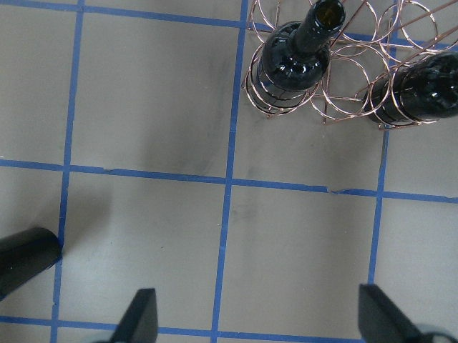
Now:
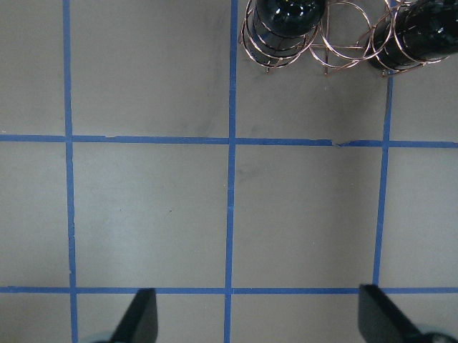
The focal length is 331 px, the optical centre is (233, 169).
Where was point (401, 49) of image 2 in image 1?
[398, 108]
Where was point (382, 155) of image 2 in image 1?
[376, 205]
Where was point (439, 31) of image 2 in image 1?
[434, 96]
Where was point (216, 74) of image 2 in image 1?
[218, 116]
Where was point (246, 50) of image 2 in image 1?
[248, 95]
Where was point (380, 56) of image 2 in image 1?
[377, 111]
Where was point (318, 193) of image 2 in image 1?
[310, 238]
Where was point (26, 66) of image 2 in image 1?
[31, 94]
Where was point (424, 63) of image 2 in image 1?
[419, 123]
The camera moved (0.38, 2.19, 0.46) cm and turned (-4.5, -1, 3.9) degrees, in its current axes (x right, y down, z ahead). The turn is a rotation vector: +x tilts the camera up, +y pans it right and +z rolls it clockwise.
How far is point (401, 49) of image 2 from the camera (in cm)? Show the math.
In image 1: (398, 108)
Lens distortion: small
Corrected for the turn = (398, 108) rotated by (4.5, 1, -3.9) degrees = (403, 68)
Shift in y = 68 - 49 = 19 px
Pixels from centre = 68 - 169 = -101 px
Depth = (focal length * move down - pixels from centre * move ahead) / shift = (331 * 2.19 - (-101) * 0.46) / 19 = (724.89 - (-46.46)) / 19 = 771.35 / 19 = 40.6 cm
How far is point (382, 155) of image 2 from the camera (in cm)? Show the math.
In image 1: (376, 205)
Lens distortion: small
Corrected for the turn = (376, 205) rotated by (4.5, 1, -3.9) degrees = (384, 169)
Shift in y = 169 - 155 = 14 px
Pixels from centre = 169 - 169 = 0 px
Depth = (focal length * move down - pixels from centre * move ahead) / shift = (331 * 2.19 - 0 * 0.46) / 14 = (724.89 - 0) / 14 = 724.89 / 14 = 51.8 cm
